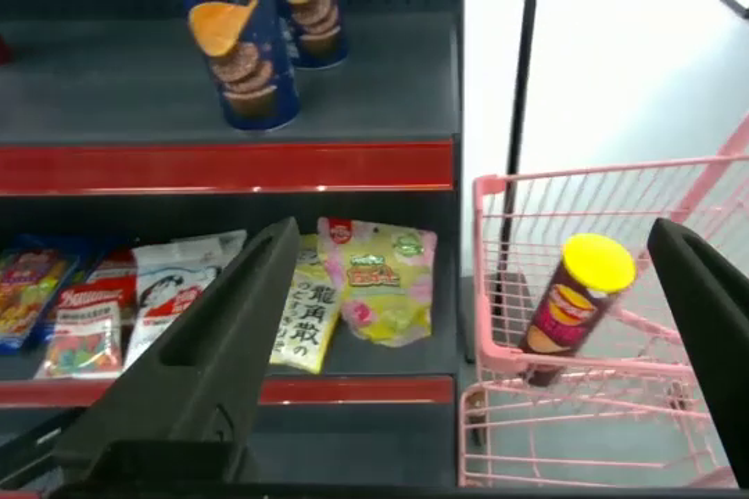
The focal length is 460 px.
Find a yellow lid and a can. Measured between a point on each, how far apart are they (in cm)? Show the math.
Yellow lid: pixel (599, 264), depth ≈ 42.7 cm
Can: pixel (236, 32), depth ≈ 32.3 cm
Gap in the image plane ≈ 34.2 cm
Depth gap = 42.7 - 32.3 = 10.4 cm
Total distance = sqrt(gap in the image plane^2 + depth gap^2) = sqrt(34.2^2 + 10.4^2) = 35.7 cm
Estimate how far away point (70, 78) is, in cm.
47.0
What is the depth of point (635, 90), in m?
2.385
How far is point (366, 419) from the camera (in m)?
1.040
